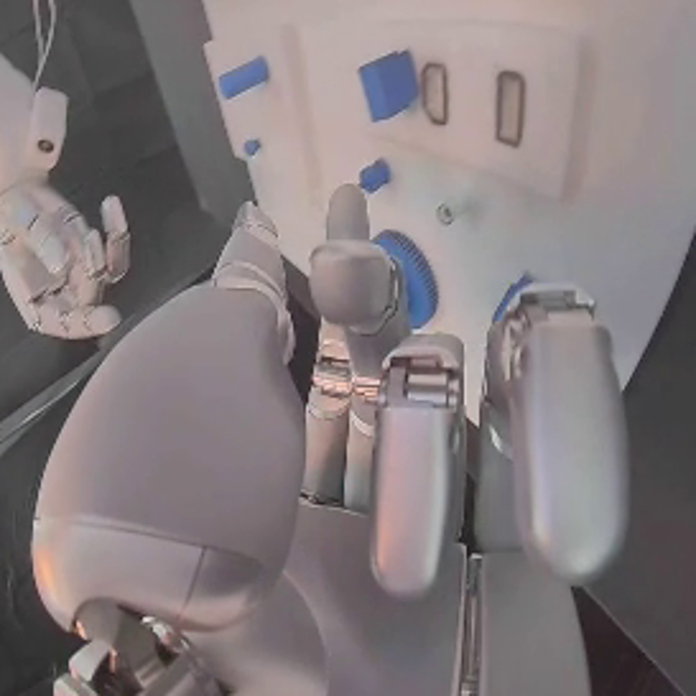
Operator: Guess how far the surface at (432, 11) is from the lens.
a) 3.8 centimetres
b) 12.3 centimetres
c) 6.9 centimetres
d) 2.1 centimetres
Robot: b
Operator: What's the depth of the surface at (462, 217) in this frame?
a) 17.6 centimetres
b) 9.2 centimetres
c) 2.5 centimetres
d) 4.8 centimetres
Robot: a
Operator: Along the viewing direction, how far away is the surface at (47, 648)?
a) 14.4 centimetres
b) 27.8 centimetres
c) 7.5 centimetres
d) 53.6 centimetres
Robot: d
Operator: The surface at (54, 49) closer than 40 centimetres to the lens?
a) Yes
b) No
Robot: b
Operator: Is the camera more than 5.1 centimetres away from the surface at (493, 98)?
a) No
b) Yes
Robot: b
